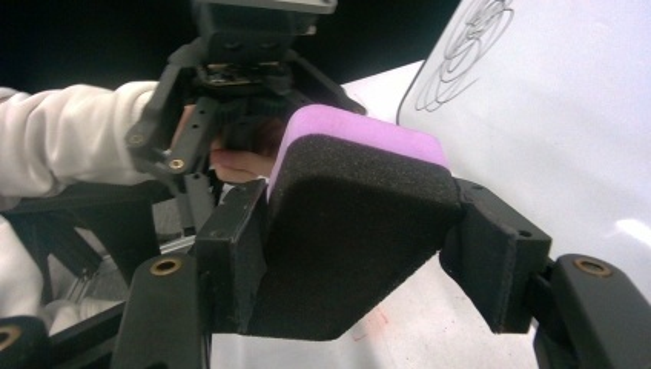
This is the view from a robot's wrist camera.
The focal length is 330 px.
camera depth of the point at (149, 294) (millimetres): 58
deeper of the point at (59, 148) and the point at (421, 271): point at (59, 148)
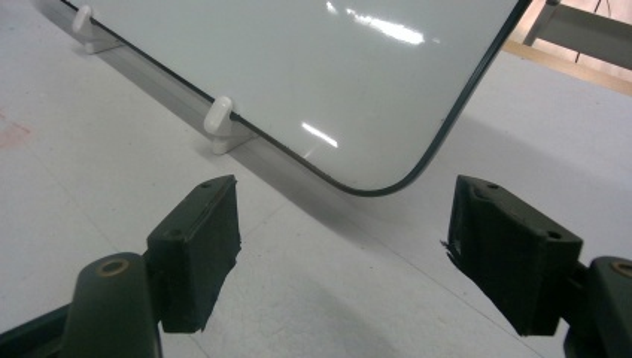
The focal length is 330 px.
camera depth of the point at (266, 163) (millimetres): 204
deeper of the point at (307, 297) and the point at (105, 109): point at (105, 109)
